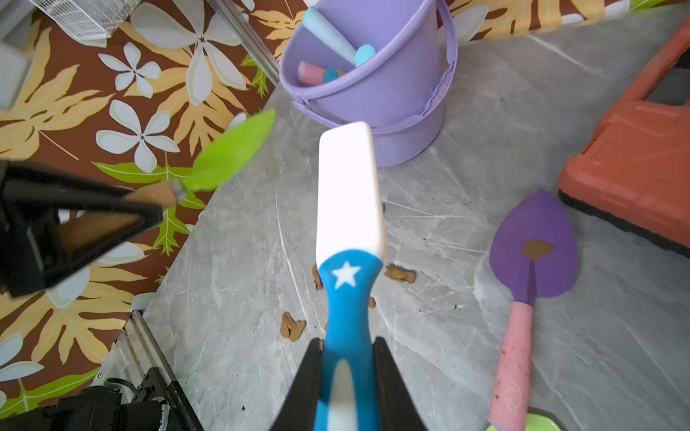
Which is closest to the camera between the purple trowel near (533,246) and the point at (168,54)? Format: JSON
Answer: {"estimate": "purple trowel near (533,246)"}
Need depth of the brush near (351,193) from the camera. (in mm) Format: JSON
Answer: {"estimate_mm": 125}
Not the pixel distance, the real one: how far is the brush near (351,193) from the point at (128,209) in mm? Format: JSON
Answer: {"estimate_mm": 178}
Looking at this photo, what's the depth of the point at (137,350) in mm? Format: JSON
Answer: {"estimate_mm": 532}
